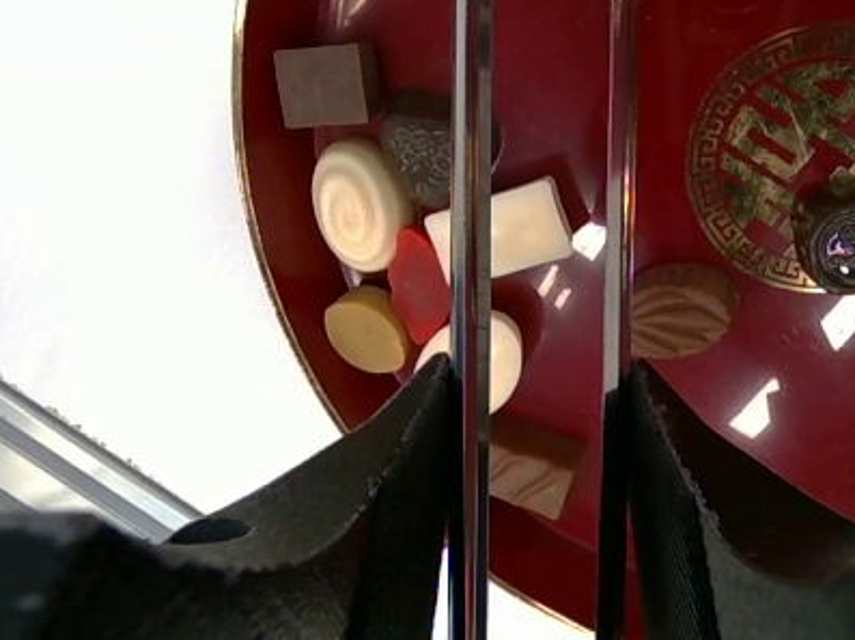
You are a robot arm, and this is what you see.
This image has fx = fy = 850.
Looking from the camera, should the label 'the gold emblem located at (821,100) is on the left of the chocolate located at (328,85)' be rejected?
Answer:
yes
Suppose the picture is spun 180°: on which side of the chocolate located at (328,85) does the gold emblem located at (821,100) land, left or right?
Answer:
left
